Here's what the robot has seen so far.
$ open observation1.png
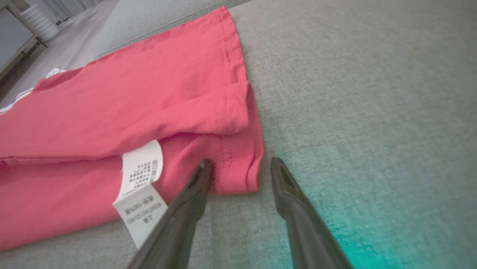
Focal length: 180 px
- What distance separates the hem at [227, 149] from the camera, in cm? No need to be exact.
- 10 cm
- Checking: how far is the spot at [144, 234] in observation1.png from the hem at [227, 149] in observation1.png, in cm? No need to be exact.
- 6 cm
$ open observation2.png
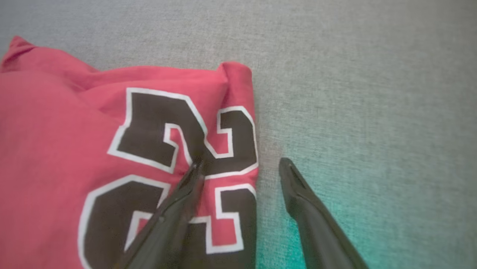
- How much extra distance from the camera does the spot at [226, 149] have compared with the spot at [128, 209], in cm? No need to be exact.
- 3 cm
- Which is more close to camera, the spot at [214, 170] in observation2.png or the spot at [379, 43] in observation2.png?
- The spot at [214, 170] in observation2.png
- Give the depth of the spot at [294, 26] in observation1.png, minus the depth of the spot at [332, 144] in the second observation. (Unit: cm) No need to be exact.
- 6 cm
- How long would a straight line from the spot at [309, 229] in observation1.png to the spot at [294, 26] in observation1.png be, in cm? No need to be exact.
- 18 cm
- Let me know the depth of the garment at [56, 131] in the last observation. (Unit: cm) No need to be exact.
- 8 cm
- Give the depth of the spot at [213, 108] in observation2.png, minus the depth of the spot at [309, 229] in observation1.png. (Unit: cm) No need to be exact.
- 3 cm
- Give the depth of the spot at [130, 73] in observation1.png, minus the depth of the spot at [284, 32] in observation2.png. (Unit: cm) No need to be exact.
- 5 cm
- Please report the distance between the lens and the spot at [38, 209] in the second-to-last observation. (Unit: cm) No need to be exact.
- 12 cm
